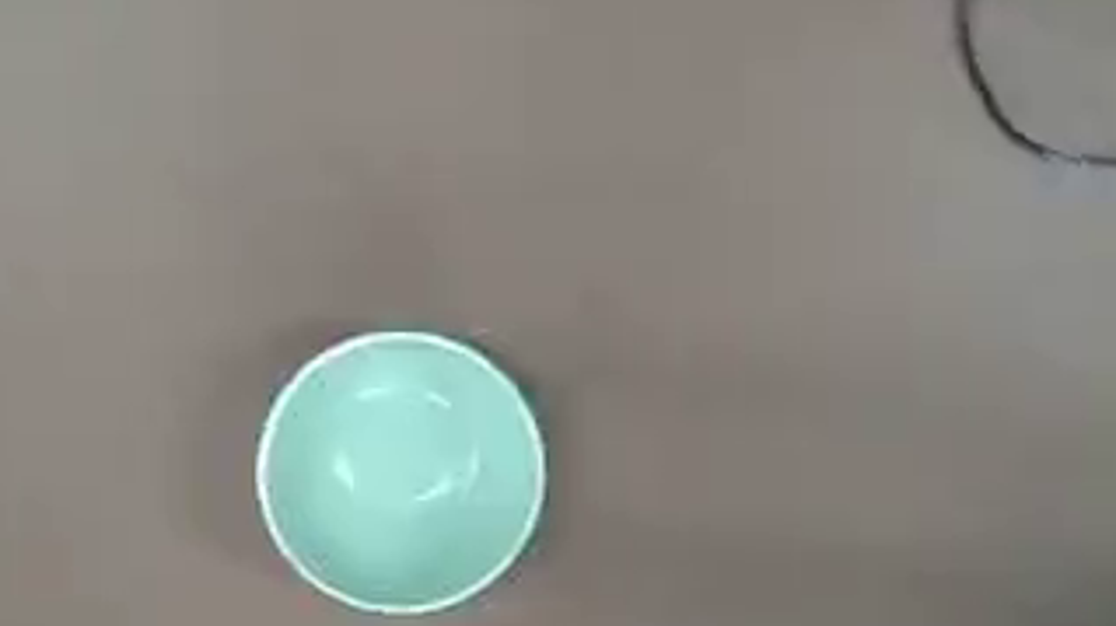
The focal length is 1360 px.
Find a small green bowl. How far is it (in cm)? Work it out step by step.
Position in the image: (400, 459)
Opposite edges: (257, 473), (544, 473)
Apparent size = 544 - 257 = 287 px
Real size ≈ 12.4 cm
Depth = focal length · real size / apparent size = 1360 · 12.4 / 287 = 58.8 cm
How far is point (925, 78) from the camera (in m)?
0.611
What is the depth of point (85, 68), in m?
0.594
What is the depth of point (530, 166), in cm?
60.9
